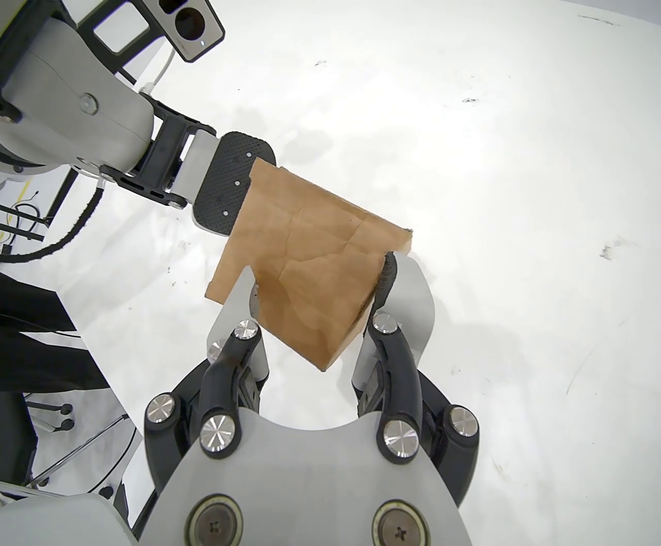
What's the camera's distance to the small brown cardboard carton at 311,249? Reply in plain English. About 11.6 centimetres from the camera.
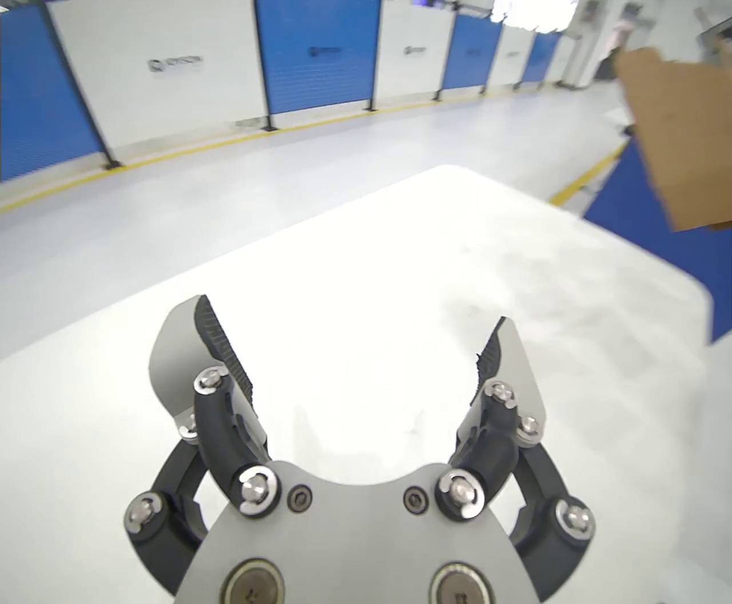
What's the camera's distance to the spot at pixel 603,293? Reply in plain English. About 41.3 centimetres from the camera.
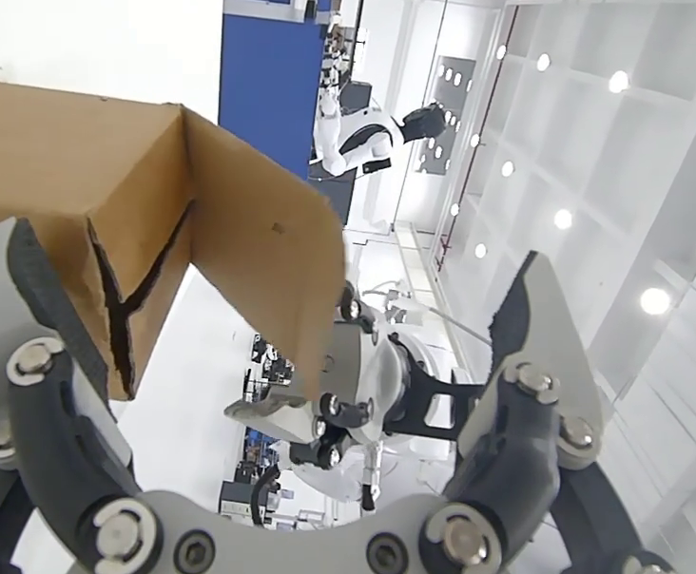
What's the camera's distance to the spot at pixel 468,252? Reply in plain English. About 775.9 centimetres from the camera.
